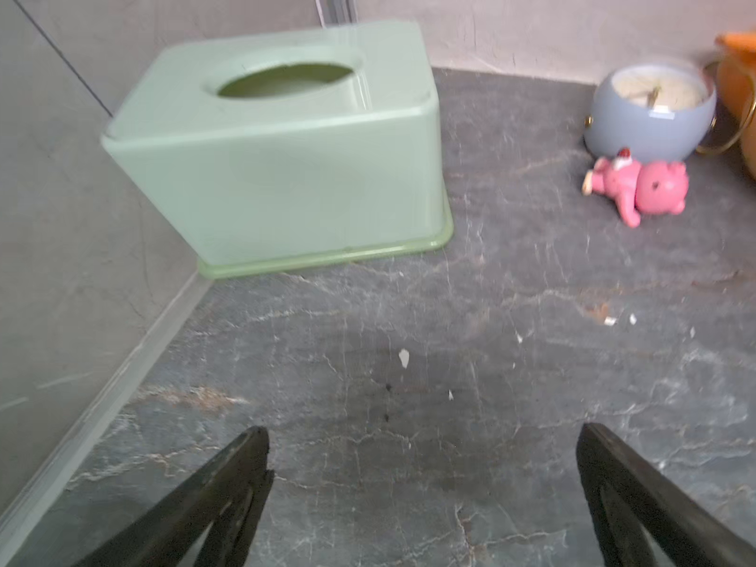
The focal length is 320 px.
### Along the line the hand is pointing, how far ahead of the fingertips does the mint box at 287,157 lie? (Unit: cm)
12.1

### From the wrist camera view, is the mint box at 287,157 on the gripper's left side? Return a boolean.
True

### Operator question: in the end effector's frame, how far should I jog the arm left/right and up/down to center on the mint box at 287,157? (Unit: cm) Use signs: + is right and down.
[-7.6, -6.1]

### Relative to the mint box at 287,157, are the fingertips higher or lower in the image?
Lower

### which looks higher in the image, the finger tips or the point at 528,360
The point at 528,360

